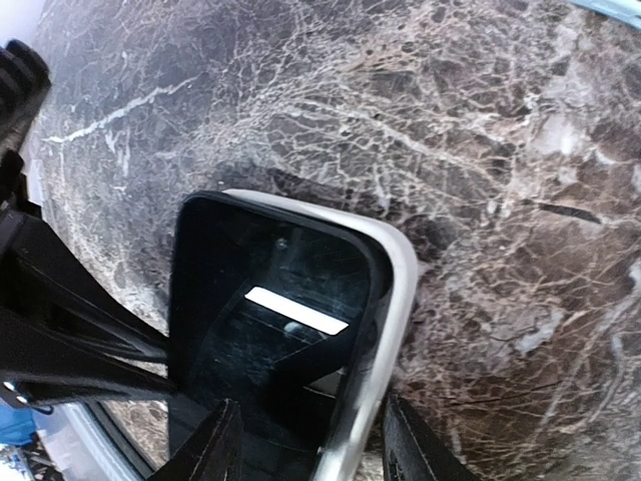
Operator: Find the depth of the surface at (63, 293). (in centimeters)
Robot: 9 cm
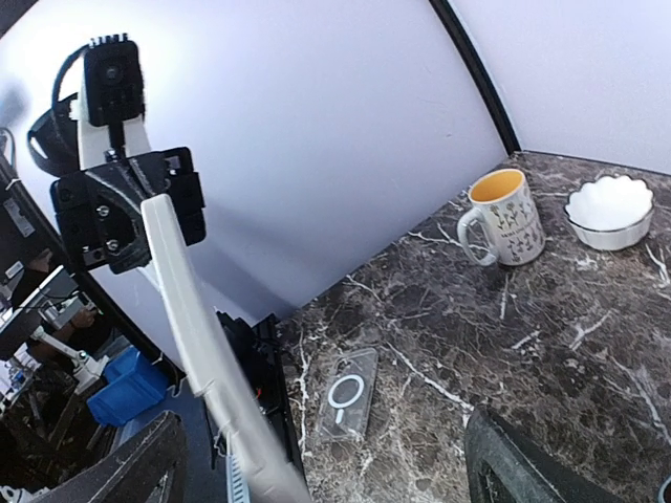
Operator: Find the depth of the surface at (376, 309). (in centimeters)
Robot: 61 cm
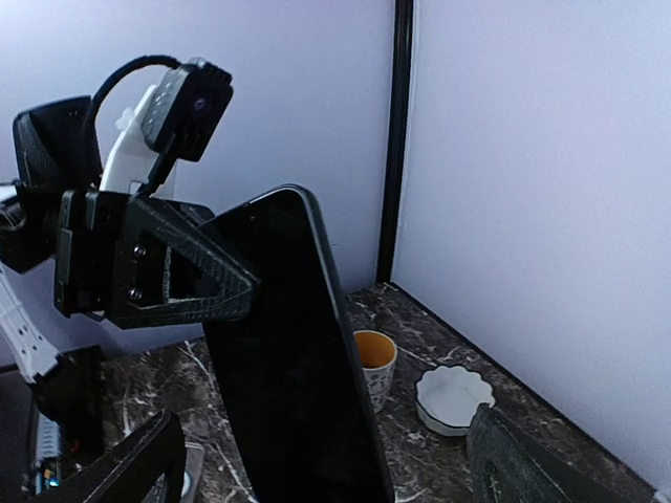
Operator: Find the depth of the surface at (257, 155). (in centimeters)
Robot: 67 cm
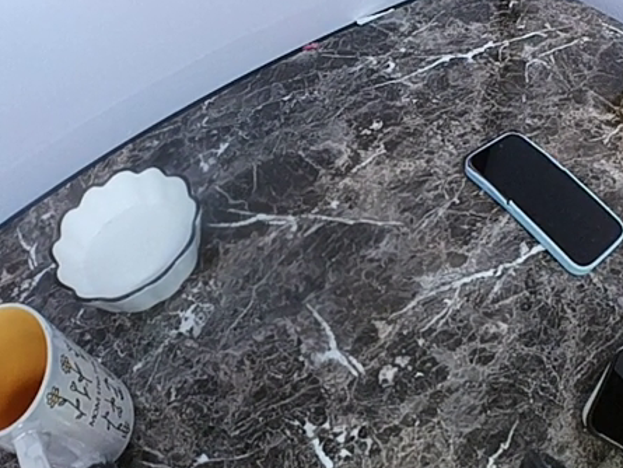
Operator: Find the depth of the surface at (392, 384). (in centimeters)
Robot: 32 cm
